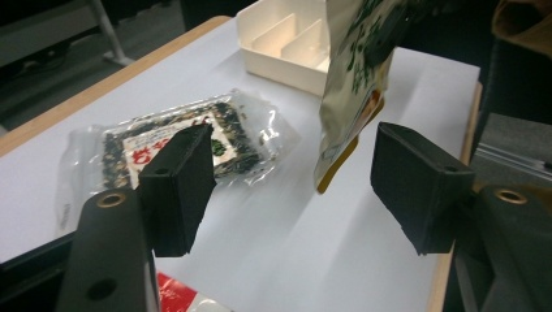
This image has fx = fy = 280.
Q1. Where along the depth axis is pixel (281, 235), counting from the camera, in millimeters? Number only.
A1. 284

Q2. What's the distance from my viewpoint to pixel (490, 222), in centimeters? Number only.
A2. 6.3

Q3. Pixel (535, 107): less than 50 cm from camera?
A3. nope

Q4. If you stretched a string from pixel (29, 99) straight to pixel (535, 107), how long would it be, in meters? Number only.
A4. 2.436

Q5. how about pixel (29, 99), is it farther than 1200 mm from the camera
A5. yep

